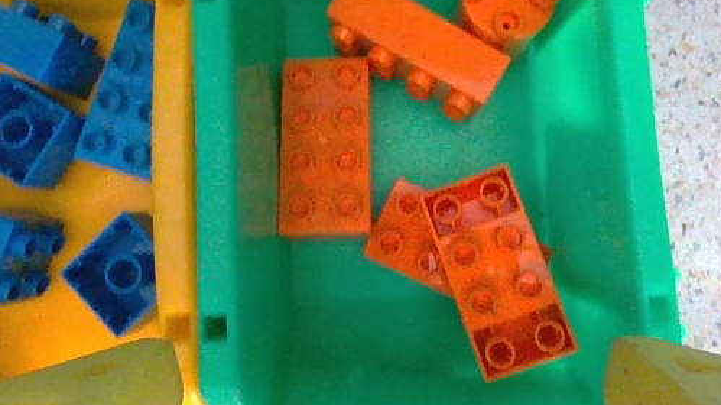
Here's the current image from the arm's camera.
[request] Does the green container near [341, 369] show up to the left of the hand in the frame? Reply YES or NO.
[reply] YES.
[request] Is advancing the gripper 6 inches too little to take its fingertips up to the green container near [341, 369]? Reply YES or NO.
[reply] NO.
